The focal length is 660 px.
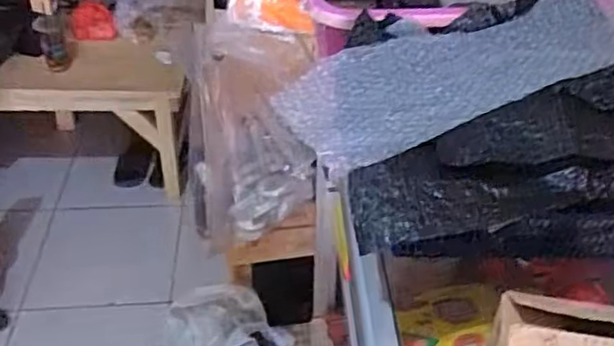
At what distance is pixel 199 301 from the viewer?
1.48m

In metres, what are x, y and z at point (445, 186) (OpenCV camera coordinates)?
(0.123, 0.012, 0.575)

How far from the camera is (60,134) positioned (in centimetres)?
256.4

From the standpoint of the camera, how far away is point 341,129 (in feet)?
2.02

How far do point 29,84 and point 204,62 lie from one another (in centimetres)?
118.6

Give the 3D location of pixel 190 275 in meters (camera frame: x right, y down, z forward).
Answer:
(-0.254, 0.224, 1.486)

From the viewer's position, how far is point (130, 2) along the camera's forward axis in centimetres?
227.5

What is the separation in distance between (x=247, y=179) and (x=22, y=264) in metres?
1.19

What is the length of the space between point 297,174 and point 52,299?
45.24 inches

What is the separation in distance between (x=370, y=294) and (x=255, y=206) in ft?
2.02

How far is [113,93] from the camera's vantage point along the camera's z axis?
6.730 feet

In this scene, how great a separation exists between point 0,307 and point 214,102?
46.65 inches

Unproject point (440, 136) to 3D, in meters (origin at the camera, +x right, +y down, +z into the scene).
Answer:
(0.123, -0.033, 0.595)

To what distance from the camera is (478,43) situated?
72.9 cm

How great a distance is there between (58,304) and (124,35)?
0.90 meters

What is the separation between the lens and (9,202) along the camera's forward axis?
2.28 m

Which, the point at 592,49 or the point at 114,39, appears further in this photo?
the point at 114,39

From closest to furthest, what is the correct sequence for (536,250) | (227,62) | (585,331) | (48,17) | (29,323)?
1. (585,331)
2. (536,250)
3. (227,62)
4. (29,323)
5. (48,17)

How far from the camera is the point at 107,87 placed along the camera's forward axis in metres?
2.06

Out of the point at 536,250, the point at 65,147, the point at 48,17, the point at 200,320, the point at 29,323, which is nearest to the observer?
the point at 536,250

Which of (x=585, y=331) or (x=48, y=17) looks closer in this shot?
(x=585, y=331)

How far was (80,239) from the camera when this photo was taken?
2292 millimetres

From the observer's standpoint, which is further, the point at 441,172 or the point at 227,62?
the point at 227,62
